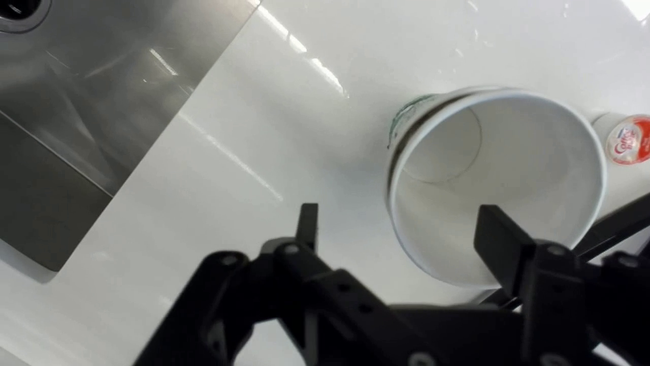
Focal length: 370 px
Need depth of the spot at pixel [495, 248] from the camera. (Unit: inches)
5.7 inches, roughly.
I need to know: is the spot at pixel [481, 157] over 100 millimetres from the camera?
yes
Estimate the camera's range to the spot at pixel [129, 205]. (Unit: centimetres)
Around 31.6 centimetres.
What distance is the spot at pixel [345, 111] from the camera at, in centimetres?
It's 28.1 centimetres away.
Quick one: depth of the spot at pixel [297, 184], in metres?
That's 0.302 metres.
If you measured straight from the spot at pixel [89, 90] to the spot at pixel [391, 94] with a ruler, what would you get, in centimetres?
About 39.2 centimetres, straight-line.
